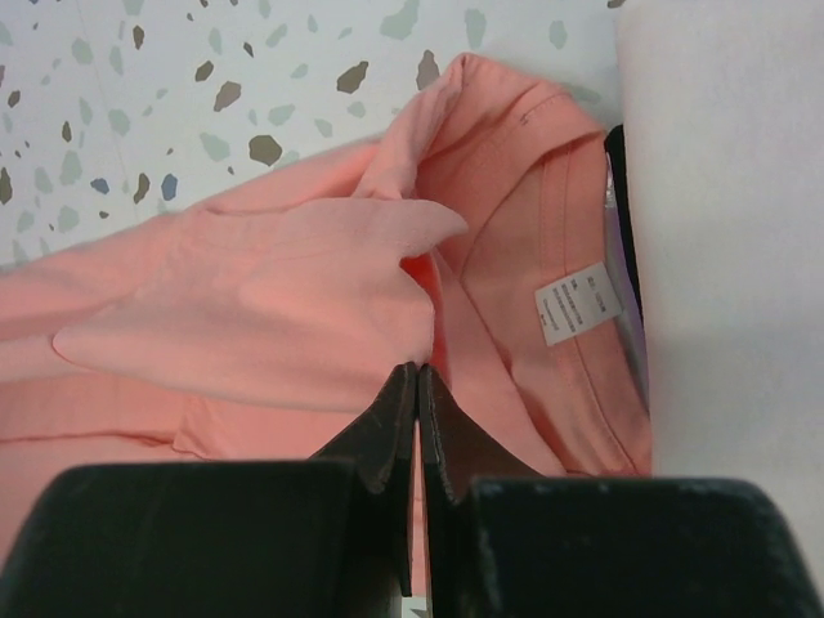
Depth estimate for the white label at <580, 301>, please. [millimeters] Approx. 221 millimeters.
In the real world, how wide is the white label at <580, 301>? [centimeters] Approx. 3.3 centimeters.
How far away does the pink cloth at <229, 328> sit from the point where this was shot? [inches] Approx. 10.0 inches.
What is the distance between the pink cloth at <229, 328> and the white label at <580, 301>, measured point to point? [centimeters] Approx. 16.9 centimeters.
